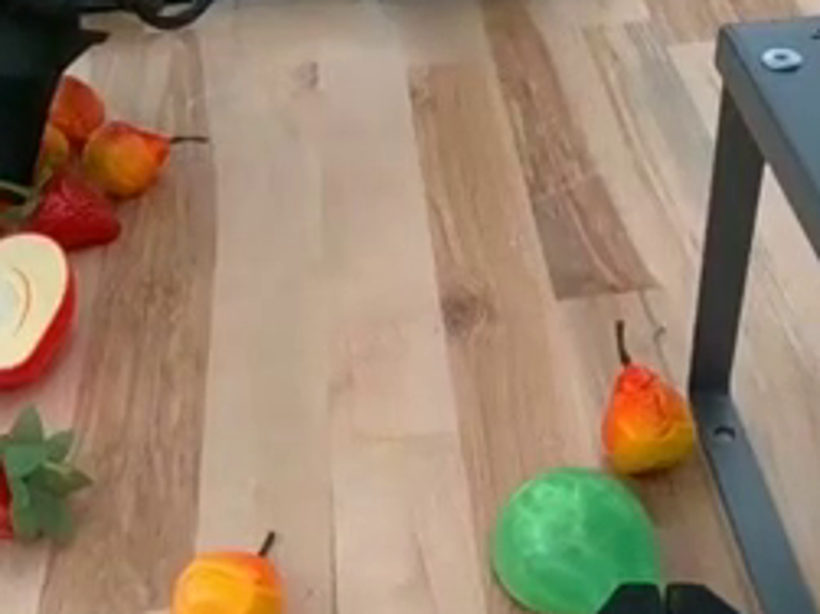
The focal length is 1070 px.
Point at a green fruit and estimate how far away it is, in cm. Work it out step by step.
Location: (573, 540)
Edges: (502, 579), (640, 507)
Size in the image = √((640 - 502)² + (579 - 507)²) = 156 px
True size ≈ 4.7 cm
Distance = focal length · true size / size in the image = 1070 · 4.7 / 156 = 32.2 cm
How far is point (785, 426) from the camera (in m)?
0.37
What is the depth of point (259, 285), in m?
0.42
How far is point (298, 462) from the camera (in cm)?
35.8
